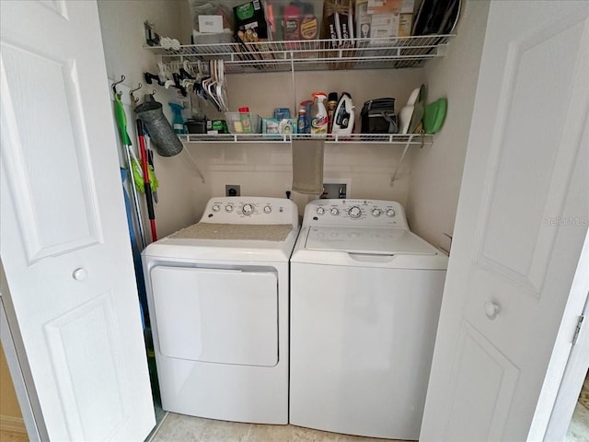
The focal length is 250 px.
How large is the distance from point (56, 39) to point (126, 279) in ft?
2.99

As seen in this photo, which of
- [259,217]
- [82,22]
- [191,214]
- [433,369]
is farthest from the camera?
[191,214]

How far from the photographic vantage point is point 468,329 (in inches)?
33.0

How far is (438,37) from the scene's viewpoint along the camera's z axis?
126 cm

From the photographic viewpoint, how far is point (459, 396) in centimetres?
89

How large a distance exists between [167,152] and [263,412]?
166 cm

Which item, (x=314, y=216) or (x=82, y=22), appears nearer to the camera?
(x=82, y=22)

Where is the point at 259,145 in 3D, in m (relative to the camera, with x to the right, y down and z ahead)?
(-0.28, -0.61, 1.97)

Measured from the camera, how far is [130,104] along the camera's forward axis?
1347 mm

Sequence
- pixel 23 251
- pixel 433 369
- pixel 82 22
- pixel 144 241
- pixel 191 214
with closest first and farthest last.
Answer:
pixel 23 251
pixel 82 22
pixel 433 369
pixel 144 241
pixel 191 214

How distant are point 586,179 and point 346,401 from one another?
140cm

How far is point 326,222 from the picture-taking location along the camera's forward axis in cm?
171

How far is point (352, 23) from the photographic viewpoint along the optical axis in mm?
1345

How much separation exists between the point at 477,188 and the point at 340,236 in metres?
0.77

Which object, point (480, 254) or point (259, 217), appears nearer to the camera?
point (480, 254)

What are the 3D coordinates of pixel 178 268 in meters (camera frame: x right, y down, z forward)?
(-0.59, 0.24, 1.25)

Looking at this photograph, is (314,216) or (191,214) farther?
(191,214)

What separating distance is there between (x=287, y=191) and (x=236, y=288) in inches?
40.4

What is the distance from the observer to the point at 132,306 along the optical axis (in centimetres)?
116

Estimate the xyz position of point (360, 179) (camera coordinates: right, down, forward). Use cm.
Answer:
(52, -33, 195)

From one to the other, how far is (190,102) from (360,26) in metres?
1.27

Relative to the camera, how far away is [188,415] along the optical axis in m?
1.54

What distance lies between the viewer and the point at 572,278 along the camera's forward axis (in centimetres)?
51
